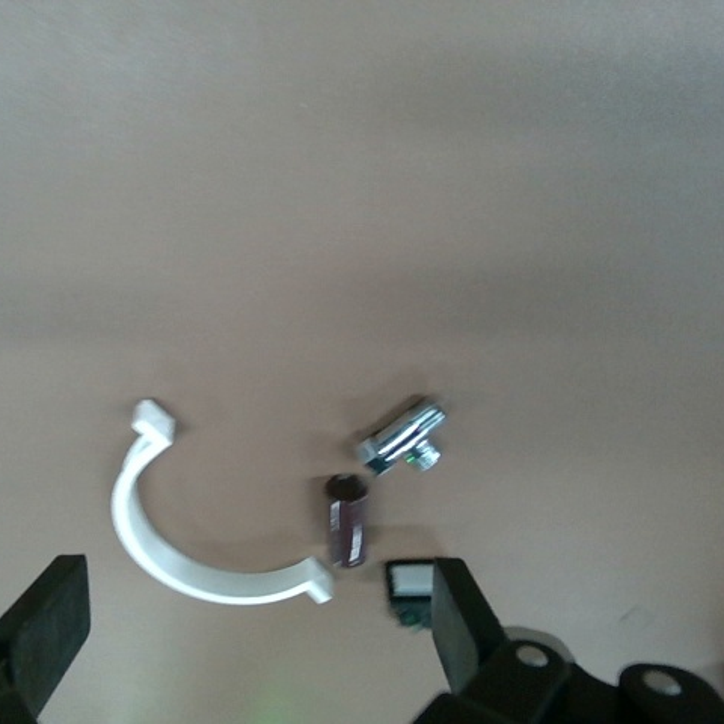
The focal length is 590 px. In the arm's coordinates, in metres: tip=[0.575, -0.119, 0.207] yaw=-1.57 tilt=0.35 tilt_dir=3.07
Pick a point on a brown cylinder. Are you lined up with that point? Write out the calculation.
Brown cylinder: pixel (344, 489)
Where the gripper would land: (287, 323)
Gap right in the image ≈ 0.035 m
Gap up in the image ≈ -0.115 m
Image right, in the arm's axes = (cos(yaw), sin(yaw)) = (cos(-1.57), sin(-1.57)) = (0.001, -1.000)
Image up, in the arm's axes = (-sin(yaw), cos(yaw)) = (1.000, 0.001)
Move = gap right × image right + gap up × image up = 0.035 × (0.001, -1.000) + (-0.115) × (1.000, 0.001) = (-0.115, -0.035) m
Target = tip + move = (0.575, -0.119) + (-0.115, -0.035) = (0.460, -0.154) m
Distance to move = √((-0.115)² + (-0.035)²) = 0.120 m
Lined up (within 0.02 m)? 0.120 ≥ 0.02, so no
